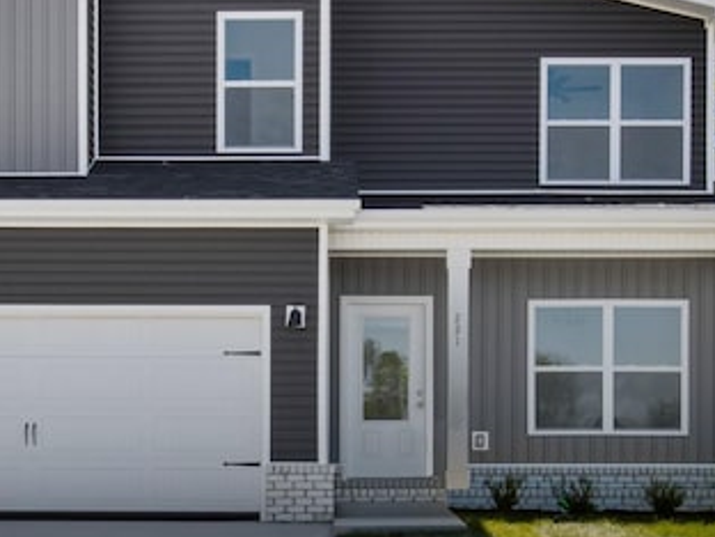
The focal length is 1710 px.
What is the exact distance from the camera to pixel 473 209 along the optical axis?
17204 mm

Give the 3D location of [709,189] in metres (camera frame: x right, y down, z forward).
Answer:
(3.90, -0.89, 19.40)

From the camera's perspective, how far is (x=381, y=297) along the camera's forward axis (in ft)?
60.4

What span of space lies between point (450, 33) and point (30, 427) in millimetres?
6698

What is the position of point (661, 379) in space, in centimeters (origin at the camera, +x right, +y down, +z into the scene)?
(320, 117, 1848)

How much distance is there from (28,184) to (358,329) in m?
4.04

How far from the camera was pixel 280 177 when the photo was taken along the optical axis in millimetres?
17114

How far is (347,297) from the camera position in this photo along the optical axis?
60.2 feet

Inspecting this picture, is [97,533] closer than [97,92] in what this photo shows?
Yes

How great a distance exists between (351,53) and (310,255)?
12.6 ft

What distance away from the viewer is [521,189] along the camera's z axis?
63.4ft

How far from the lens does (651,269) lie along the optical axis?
723 inches

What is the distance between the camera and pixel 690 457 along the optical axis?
18.4 meters

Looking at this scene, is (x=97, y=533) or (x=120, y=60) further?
(x=120, y=60)

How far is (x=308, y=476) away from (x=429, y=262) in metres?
3.26

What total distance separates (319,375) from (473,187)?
397cm

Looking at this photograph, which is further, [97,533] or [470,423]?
[470,423]

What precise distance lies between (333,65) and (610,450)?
205 inches

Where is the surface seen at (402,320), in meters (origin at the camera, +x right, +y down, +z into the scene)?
(0.48, 0.55, 18.52)

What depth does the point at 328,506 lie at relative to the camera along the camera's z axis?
16.1m

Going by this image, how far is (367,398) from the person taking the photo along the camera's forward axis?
18.5m
